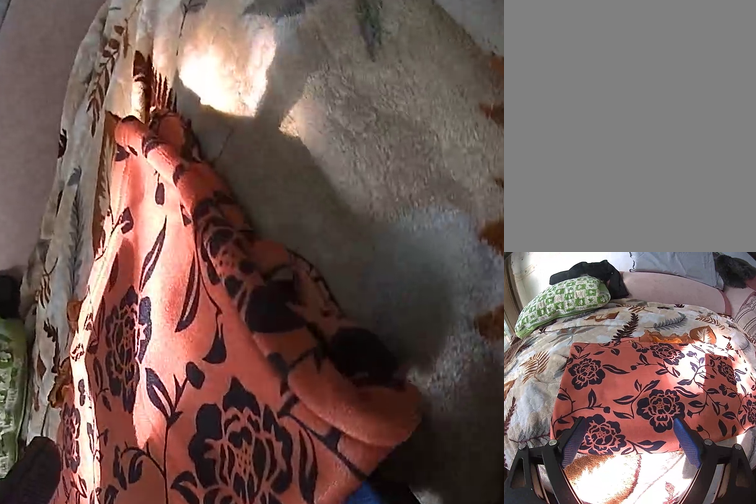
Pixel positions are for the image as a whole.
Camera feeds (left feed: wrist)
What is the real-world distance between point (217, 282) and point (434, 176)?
7.7 centimetres

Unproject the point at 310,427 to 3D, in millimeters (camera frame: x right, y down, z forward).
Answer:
(16, 42, 87)

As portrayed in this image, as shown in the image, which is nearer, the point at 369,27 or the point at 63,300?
the point at 369,27

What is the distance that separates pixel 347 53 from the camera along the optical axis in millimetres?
128

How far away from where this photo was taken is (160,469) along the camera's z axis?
0.155m

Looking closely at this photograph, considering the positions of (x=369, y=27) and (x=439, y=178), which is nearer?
(x=439, y=178)

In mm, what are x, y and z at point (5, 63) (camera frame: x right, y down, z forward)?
(-392, -353, 495)

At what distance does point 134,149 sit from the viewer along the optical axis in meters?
0.218

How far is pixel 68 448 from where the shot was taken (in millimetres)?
295

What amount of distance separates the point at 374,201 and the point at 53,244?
541mm

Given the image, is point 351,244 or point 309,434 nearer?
point 309,434

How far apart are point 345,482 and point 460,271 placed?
0.060 m

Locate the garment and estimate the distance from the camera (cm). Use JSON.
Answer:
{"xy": [216, 392], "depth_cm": 13.1}

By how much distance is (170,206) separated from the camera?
0.176 meters

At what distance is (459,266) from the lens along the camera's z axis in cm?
9.0

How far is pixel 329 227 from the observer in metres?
0.129

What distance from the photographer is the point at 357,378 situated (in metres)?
0.084
